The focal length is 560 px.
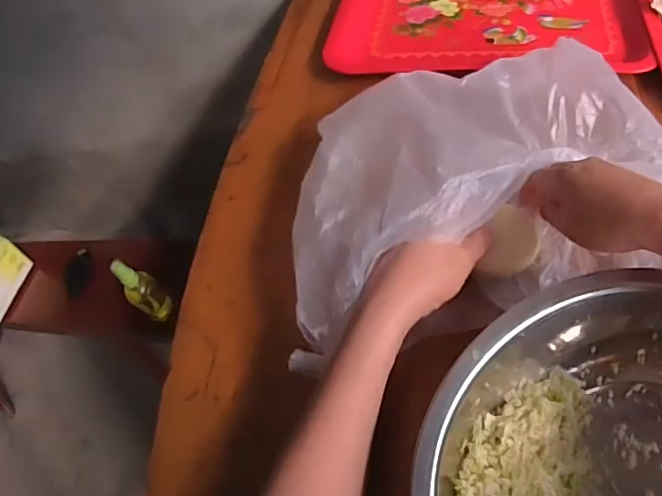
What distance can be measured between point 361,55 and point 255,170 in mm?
179

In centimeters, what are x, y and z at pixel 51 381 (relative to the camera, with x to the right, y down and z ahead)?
(-73.4, 32.5, 127.7)

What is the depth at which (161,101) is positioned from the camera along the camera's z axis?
1094 millimetres

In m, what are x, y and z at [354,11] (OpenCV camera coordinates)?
(0.016, -0.288, 0.650)

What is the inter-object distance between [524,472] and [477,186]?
192mm

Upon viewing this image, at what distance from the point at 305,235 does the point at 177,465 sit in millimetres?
217

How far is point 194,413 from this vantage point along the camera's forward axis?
45.5cm

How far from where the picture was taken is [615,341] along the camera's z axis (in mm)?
357

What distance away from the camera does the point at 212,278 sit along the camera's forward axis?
0.515 m

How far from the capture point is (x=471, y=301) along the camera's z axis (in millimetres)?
425

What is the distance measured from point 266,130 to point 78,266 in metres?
0.472

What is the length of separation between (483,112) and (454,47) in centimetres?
19.3

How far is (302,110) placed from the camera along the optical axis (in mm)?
592

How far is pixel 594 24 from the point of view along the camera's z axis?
0.562 m

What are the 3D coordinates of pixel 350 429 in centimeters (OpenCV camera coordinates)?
(0.8, 11.1, 33.3)

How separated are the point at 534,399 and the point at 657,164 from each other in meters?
0.217

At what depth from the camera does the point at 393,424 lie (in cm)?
41.1

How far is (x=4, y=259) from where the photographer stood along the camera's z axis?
2.781 feet
